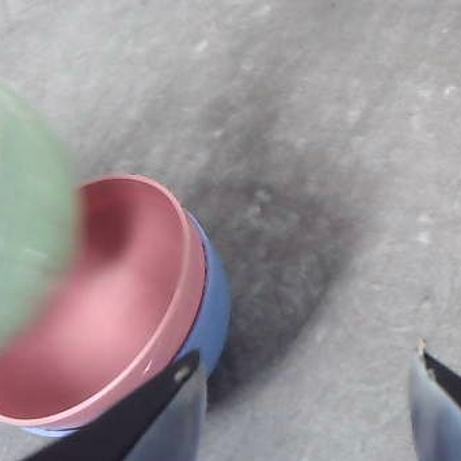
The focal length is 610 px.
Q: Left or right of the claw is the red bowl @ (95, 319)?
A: left
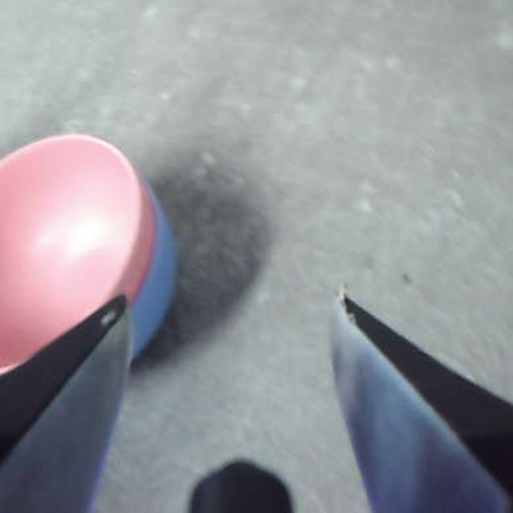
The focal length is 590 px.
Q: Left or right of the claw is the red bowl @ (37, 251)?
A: left
